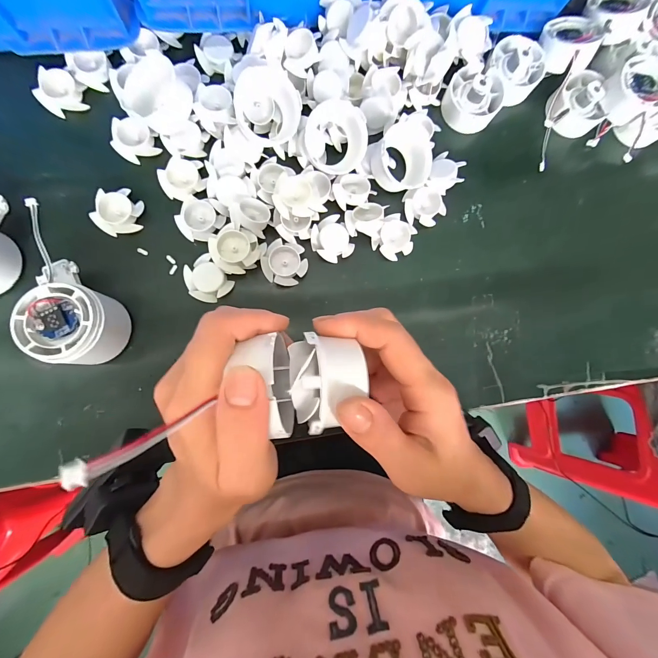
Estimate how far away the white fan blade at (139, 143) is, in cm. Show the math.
Opposite edges: (113, 149), (161, 149)
True span ≈ 4.4 cm
Apparent span = 161 - 113 = 48 px
Focal length ≈ 310 px
Distance from the camera = focal length * true span / apparent span = 310 * 4.4 / 48 = 28.4 cm
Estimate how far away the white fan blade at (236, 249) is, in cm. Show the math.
Opposite edges: (219, 231), (254, 267)
True span ≈ 4.4 cm
Apparent span = sqrt((254 - 219)^2 + (267 - 231)^2) = 50 px
Distance from the camera = focal length * true span / apparent span = 310 * 4.4 / 50 = 27.3 cm
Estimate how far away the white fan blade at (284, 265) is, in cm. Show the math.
Opposite edges: (281, 239), (281, 285)
True span ≈ 4.3 cm
Apparent span = 285 - 239 = 46 px
Distance from the camera = focal length * true span / apparent span = 310 * 4.3 / 46 = 29.0 cm
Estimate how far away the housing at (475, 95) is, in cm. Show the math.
Opposite edges: (472, 65), (472, 134)
True span ≈ 6.7 cm
Apparent span = 134 - 65 = 69 px
Distance from the camera = focal length * true span / apparent span = 310 * 6.7 / 69 = 30.1 cm
